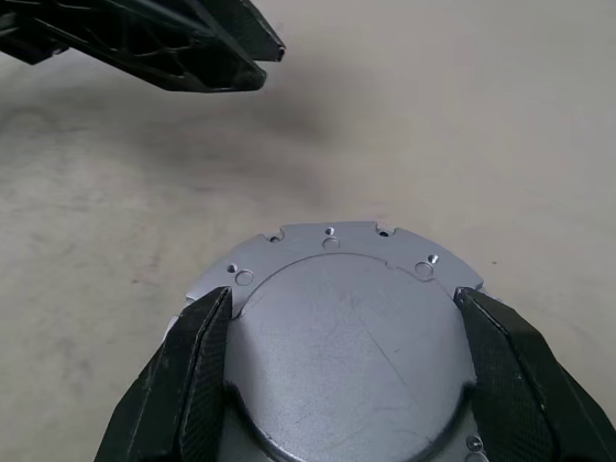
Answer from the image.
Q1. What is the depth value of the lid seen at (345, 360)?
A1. roughly 3.6 inches

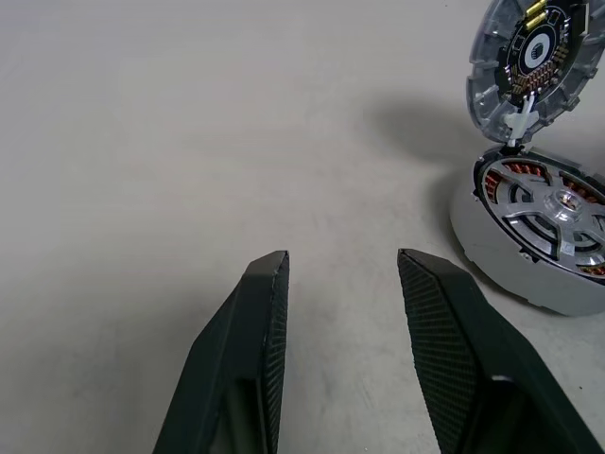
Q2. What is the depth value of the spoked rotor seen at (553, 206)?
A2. roughly 6.0 inches

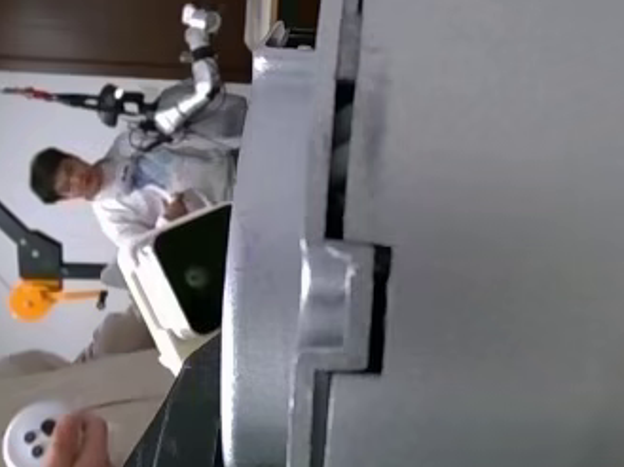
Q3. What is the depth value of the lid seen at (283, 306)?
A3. roughly 2.5 inches

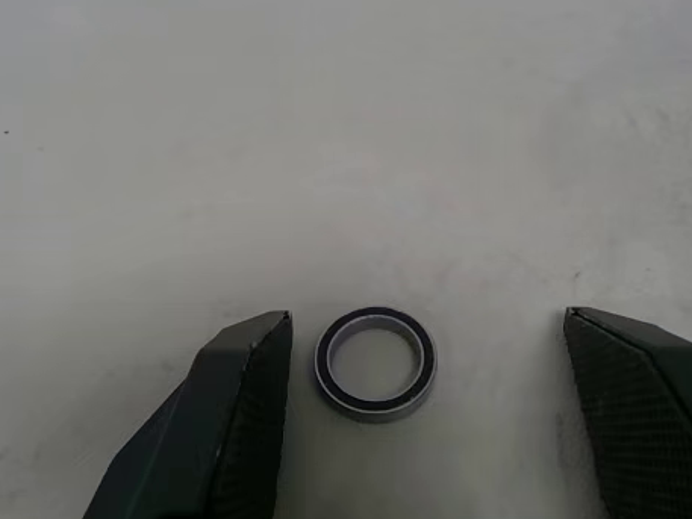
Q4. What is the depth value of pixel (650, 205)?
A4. roughly 4.7 inches

